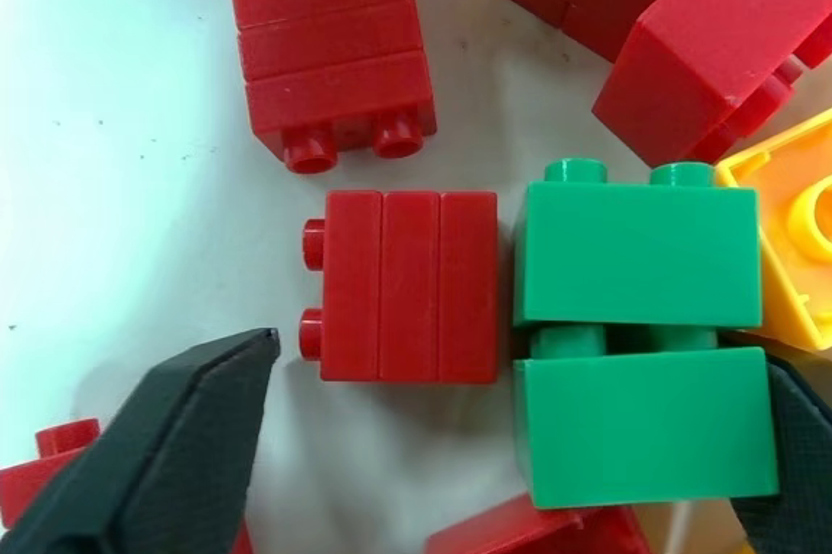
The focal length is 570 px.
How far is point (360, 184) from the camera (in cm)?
10.9
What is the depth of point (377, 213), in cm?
9.0
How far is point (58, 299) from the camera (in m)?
0.11
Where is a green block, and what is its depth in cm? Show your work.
Position in the image: (648, 427)
Endpoints: (640, 355), (649, 501)
Span in pixels = √((649 - 640)² + (501 - 355)²) = 146 px
True span ≈ 1.9 cm
Distance from the camera = focal length · true span / span in pixels = 570 · 1.9 / 146 = 7.4 cm
